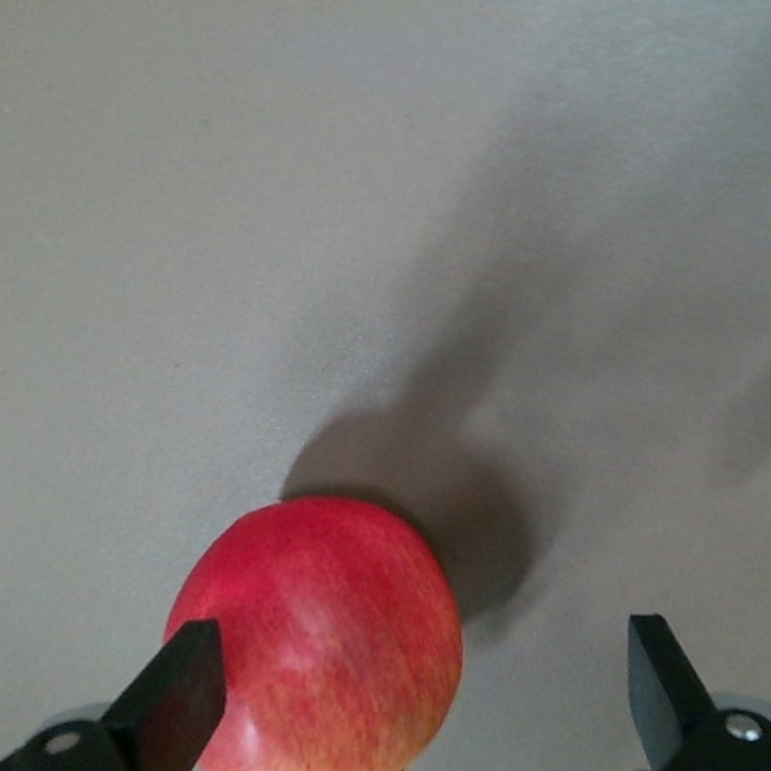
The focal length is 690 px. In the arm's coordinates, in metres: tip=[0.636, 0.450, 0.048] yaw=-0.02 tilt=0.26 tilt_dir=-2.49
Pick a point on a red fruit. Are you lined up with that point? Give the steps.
Red fruit: pixel (328, 595)
Going straight down, the gripper lands at: (427, 631)
Gap right in the picture ≈ -0.019 m
Gap up in the picture ≈ 0.016 m
Picture right, in the arm's axes = (cos(yaw), sin(yaw)) = (cos(-0.02), sin(-0.02)) = (1.000, -0.020)
Picture up, in the arm's axes = (-sin(yaw), cos(yaw)) = (0.020, 1.000)
Move = gap right × picture right + gap up × picture up = -0.019 × (1.000, -0.020) + 0.016 × (0.020, 1.000) = (-0.019, 0.016) m
Target = tip + move = (0.636, 0.450) + (-0.019, 0.016) = (0.617, 0.466) m
Length of the move = √((-0.019)² + 0.016²) = 0.025 m
Lined up (within 0.02 m)? 0.025 ≥ 0.02, so no
